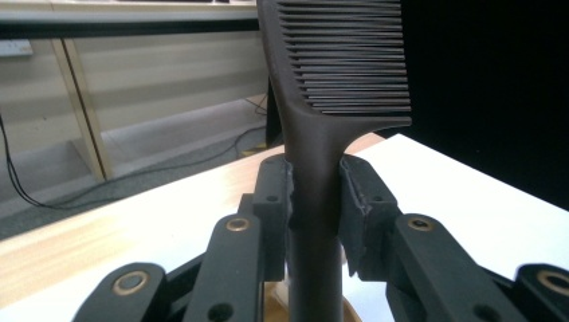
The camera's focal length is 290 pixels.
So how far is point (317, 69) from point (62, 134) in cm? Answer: 137.4
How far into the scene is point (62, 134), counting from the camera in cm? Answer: 114.0
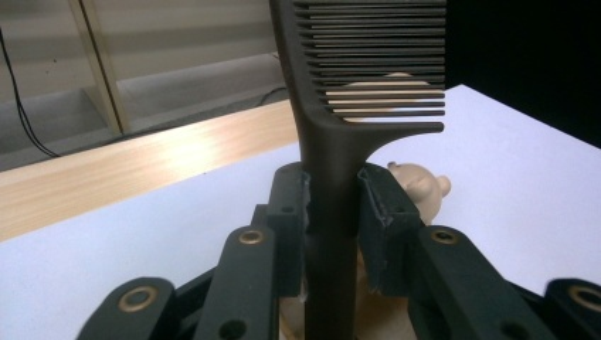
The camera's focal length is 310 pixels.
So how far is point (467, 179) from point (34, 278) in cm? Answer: 32.5
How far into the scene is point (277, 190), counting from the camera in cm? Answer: 8.9
